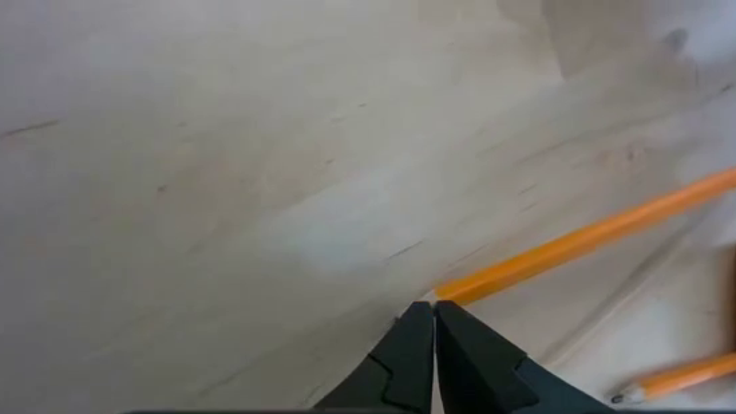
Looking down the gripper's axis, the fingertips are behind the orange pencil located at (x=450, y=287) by 1 centimeter.
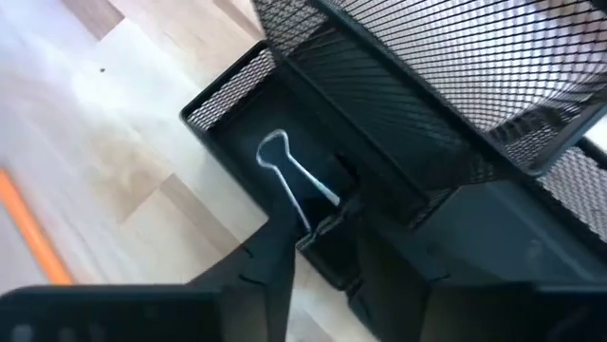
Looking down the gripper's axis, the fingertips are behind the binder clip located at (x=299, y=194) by 5 centimeters.
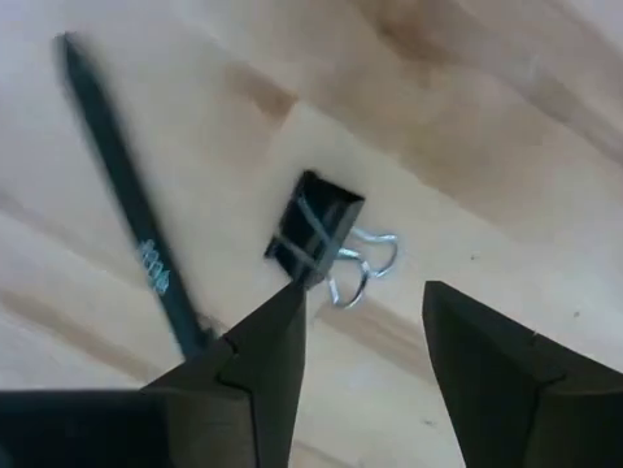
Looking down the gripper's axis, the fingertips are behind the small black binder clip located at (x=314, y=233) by 2 centimeters.
